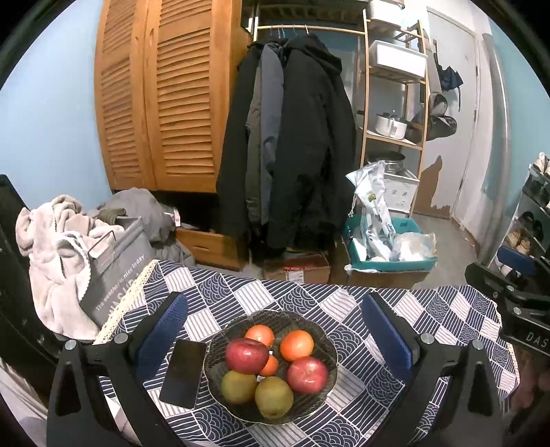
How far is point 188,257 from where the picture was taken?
0.997 metres

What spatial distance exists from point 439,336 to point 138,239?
0.883m

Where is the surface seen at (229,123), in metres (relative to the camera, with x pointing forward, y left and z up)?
(0.623, 0.146, 0.360)

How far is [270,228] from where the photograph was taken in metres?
0.711

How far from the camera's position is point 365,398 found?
26.8 cm

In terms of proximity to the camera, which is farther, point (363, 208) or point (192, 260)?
point (192, 260)

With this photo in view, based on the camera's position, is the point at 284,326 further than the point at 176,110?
No

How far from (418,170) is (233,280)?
87.8cm

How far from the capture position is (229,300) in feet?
1.602

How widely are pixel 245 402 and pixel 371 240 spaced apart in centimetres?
63.2

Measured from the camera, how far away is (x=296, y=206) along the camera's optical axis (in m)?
0.678

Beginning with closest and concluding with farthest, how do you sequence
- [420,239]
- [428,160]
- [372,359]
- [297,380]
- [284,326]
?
[297,380] < [372,359] < [284,326] < [420,239] < [428,160]

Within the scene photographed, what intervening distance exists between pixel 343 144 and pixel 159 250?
85.1cm

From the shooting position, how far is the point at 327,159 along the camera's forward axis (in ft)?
2.158

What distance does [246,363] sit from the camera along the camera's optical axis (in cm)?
29.0

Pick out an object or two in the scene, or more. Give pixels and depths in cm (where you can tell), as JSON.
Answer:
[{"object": "dark glass bowl", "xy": [328, 381]}, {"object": "teal crate", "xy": [388, 265], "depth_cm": 62.4}, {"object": "black phone", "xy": [184, 371], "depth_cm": 32.5}, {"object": "patterned tablecloth", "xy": [361, 302]}, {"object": "grey laundry basket", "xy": [113, 275], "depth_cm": 44.0}]

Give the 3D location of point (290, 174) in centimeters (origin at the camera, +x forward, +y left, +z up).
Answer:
(60.4, -4.9, 16.8)

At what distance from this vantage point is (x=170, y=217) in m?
0.866
